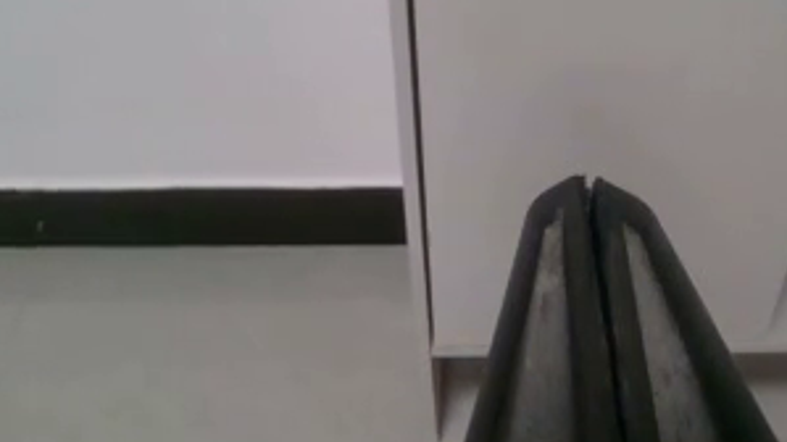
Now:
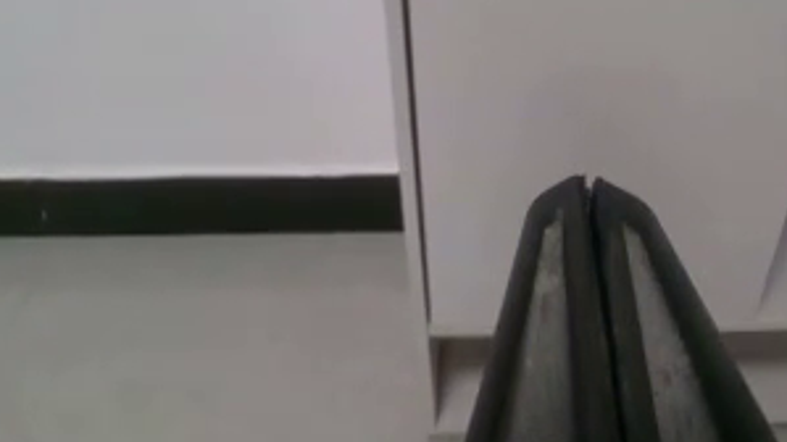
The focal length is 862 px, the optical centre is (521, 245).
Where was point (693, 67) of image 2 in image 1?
[706, 86]
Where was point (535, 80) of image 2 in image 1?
[544, 99]
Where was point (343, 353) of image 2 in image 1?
[343, 370]
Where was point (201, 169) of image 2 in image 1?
[200, 181]
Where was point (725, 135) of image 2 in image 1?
[737, 156]
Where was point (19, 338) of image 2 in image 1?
[14, 351]
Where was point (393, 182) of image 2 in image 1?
[396, 194]
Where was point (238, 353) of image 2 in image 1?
[236, 369]
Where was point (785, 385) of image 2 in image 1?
out of view
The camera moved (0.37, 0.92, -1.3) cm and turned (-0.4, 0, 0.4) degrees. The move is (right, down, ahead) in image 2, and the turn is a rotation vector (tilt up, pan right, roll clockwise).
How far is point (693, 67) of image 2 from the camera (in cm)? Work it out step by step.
Match in image 1: (706, 86)
Lens distortion: small
Without the rotation = (706, 86) rotated by (0.4, 0, -0.4) degrees = (705, 78)
Shift in x = 705 - 693 = 12 px
Pixels from centre = 705 - 521 = 184 px
Depth = (focal length · move right - pixels from centre · move ahead) / shift = (862 · 0.37 - 184 · (-1.3)) / 12 = (318.94 - (-239.2)) / 12 = 558.14 / 12 = 46.5 cm
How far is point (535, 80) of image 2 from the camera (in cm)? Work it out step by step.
Match in image 1: (544, 99)
Lens distortion: small
Without the rotation = (544, 99) rotated by (0.4, 0, -0.4) degrees = (543, 93)
Shift in y = 93 - 80 = 13 px
Pixels from centre = 93 - 245 = -152 px
Depth = (focal length · move down - pixels from centre · move ahead) / shift = (862 · 0.92 - (-152) · (-1.3)) / 13 = (793.04 - 197.6) / 13 = 595.44 / 13 = 45.8 cm
